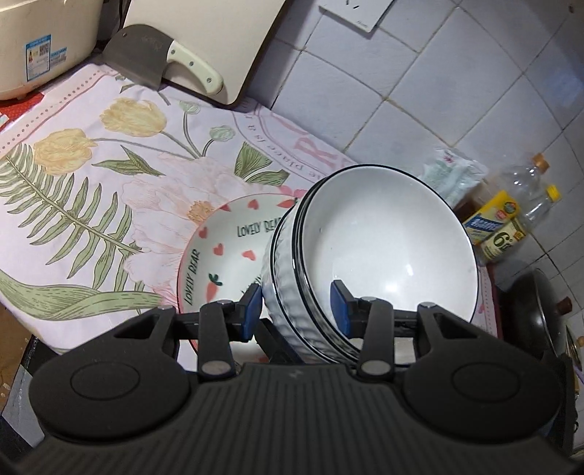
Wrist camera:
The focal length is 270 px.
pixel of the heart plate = (227,251)
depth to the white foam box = Not visible.
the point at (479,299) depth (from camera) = 44 cm.
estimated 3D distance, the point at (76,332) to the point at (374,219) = 25 cm.
